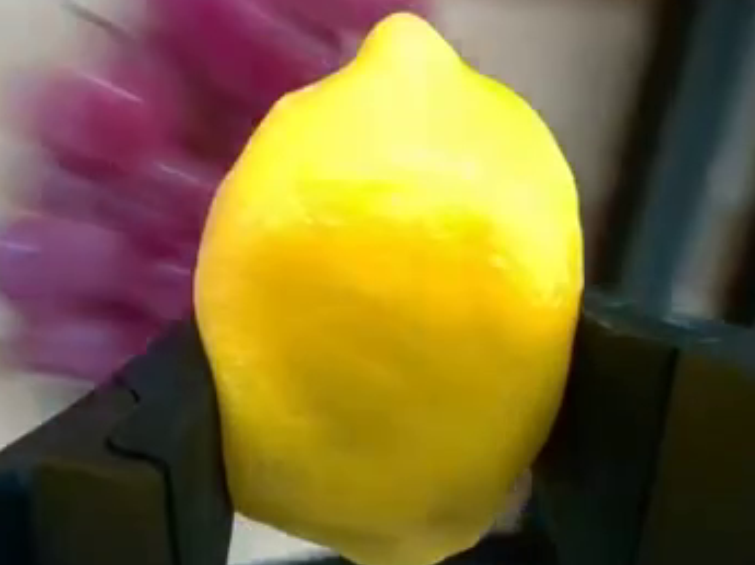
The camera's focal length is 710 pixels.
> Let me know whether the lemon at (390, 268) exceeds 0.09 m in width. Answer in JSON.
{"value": false}
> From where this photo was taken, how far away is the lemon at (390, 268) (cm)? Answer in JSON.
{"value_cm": 7.4}
